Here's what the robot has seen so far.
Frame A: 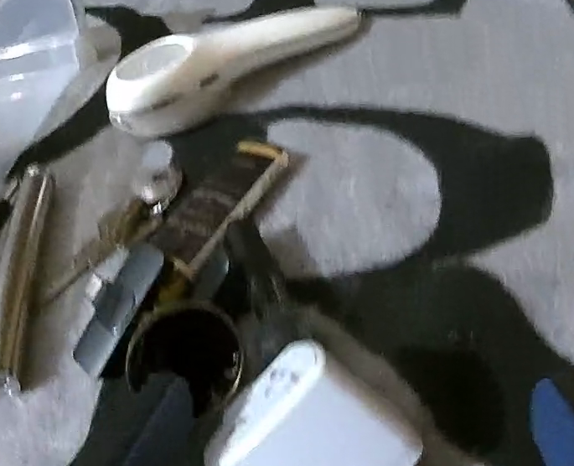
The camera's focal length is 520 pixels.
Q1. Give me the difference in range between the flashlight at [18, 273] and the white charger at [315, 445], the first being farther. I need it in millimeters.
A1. The flashlight at [18, 273] is 79 mm farther back.

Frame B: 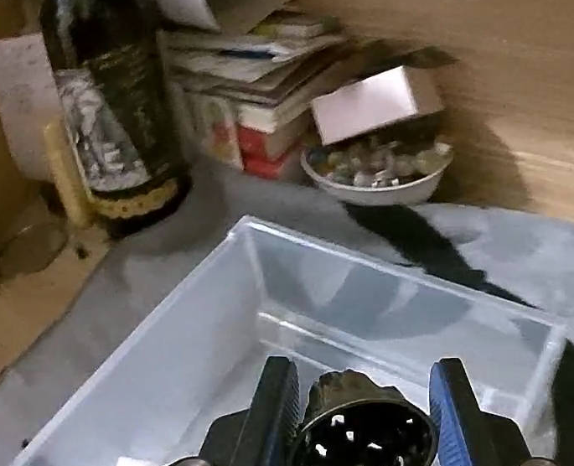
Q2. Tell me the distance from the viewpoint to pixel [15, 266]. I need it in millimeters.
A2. Approximately 411 mm.

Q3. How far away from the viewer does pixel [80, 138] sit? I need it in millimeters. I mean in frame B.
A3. It's 316 mm away.

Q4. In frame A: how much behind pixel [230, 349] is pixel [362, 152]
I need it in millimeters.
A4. Pixel [362, 152] is farther by 68 mm.

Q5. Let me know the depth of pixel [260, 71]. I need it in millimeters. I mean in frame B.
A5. 316 mm or so.

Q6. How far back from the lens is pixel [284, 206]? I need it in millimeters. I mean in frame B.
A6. That's 360 mm.

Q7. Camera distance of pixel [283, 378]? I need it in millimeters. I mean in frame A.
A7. Depth: 101 mm.

